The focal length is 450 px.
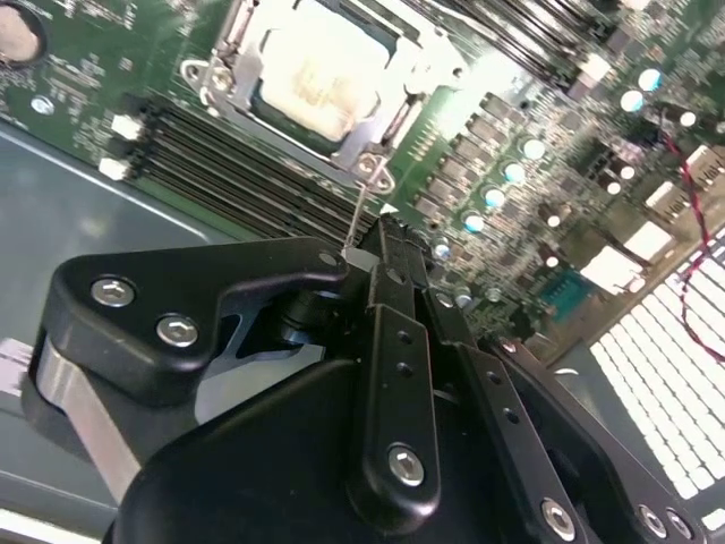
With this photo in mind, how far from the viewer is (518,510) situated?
0.209 ft

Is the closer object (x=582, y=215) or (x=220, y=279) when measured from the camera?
(x=220, y=279)

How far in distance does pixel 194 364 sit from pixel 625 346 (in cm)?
18.7

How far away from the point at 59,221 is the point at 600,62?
0.24m

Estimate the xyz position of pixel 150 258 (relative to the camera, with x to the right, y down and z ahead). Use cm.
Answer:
(-3.8, -0.2, 8.1)

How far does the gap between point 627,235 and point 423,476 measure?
173 mm

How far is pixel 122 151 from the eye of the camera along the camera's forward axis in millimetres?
186

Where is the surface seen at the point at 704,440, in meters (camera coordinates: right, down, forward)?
(0.114, 0.057, 0.148)

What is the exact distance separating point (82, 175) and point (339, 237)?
0.395 ft

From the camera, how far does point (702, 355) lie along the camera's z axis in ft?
0.53

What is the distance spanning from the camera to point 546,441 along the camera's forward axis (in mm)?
98

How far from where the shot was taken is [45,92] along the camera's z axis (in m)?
0.19

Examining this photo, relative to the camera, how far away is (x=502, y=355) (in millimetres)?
112

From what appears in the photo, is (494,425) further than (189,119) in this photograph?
No

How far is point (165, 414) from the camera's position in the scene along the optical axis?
0.07 meters

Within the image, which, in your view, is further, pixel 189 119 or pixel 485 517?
pixel 189 119

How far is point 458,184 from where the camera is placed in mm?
206

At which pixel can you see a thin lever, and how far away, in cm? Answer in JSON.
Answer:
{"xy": [357, 212], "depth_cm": 21.1}
